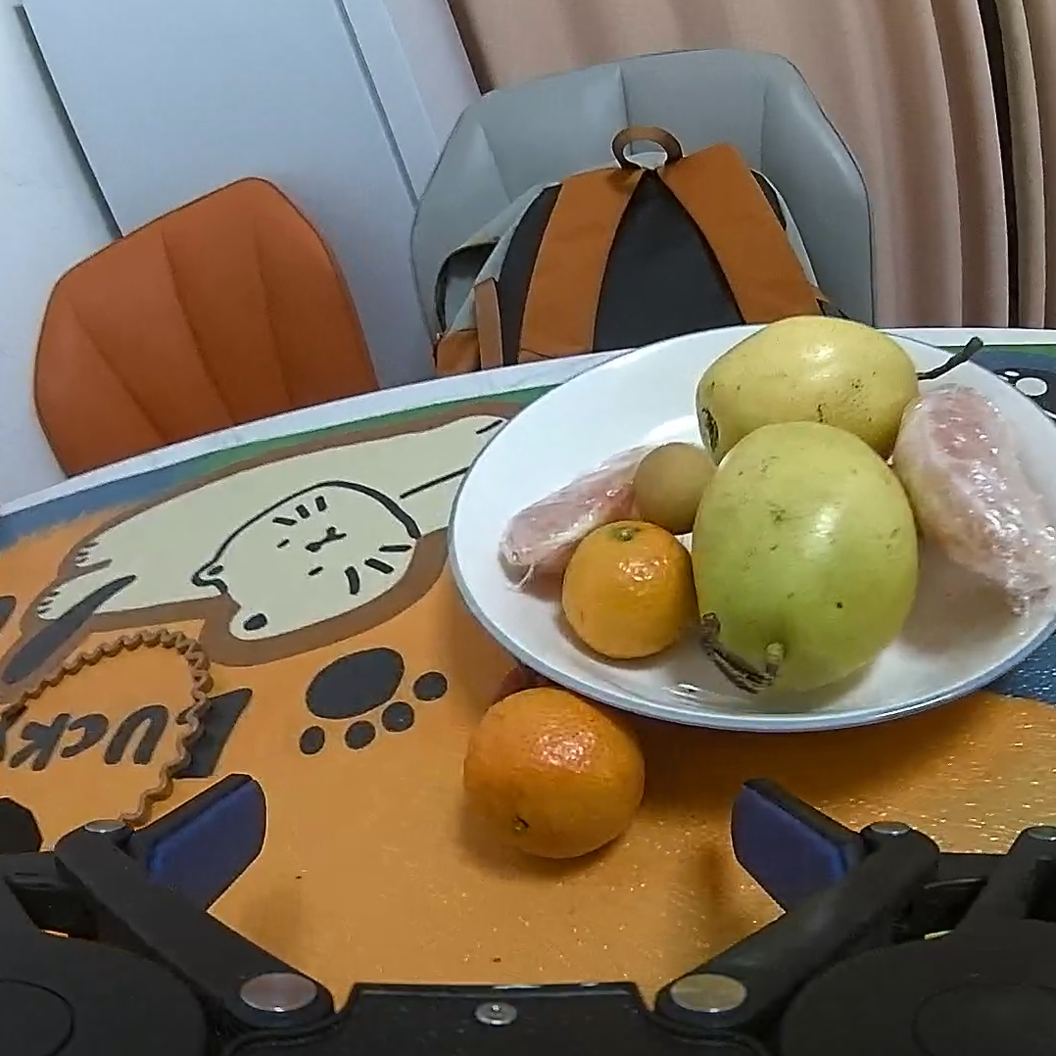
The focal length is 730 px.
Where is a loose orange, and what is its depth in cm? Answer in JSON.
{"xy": [553, 774], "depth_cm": 15.7}
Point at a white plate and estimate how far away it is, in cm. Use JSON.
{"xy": [994, 666], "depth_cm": 13.3}
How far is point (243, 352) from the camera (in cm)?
92.3
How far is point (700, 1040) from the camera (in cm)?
5.1
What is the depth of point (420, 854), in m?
0.19
